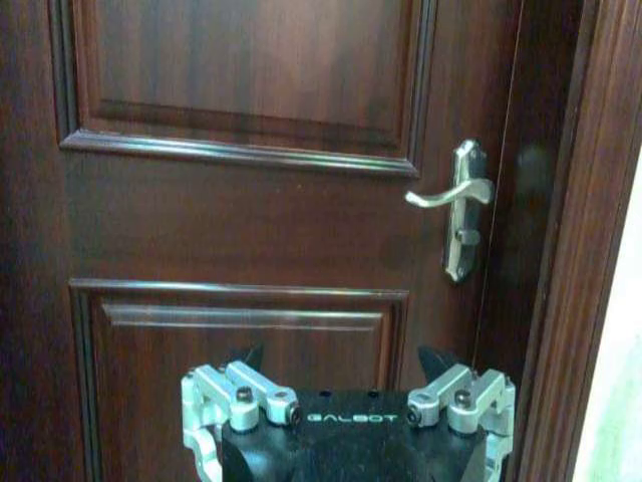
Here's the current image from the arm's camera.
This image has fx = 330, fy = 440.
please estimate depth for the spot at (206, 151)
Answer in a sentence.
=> From the look of it, the spot at (206, 151) is 423 millimetres from the camera.
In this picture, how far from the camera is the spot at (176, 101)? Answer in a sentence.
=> The depth of the spot at (176, 101) is 409 millimetres.
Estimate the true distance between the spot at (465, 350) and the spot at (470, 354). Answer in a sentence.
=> In the real scene, the spot at (465, 350) and the spot at (470, 354) are separated by 9 millimetres, point to point.
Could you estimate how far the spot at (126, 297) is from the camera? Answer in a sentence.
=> In camera coordinates, the spot at (126, 297) has a depth of 444 millimetres.
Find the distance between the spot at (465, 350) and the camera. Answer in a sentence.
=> The spot at (465, 350) is at a depth of 522 millimetres.
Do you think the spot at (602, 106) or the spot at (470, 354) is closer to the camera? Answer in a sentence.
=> When the spot at (602, 106) and the spot at (470, 354) are compared by distance to the camera, the closer is the spot at (602, 106).
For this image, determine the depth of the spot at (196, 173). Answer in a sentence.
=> Measured from the camera, the spot at (196, 173) is 426 millimetres away.
